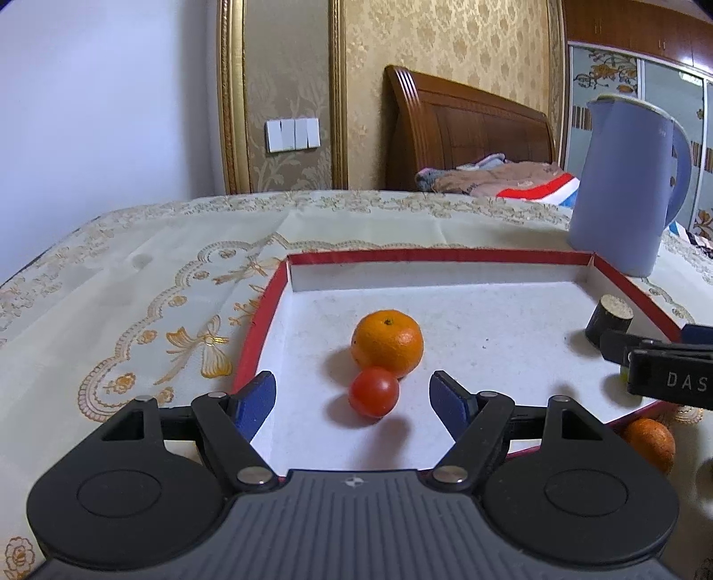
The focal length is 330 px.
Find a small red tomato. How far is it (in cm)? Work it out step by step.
Position in the image: (374, 387)
Endpoints: (360, 413), (388, 371)
Apparent span = √((388 − 360)² + (413 − 371)²) = 50 px
Actual span ≈ 2.6 cm
Depth = focal length × actual span ÷ apparent span = 330 × 2.6 ÷ 50 = 17.2 cm
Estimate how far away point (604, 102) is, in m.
0.280
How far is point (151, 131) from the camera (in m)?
0.676
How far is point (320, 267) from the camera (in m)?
0.274
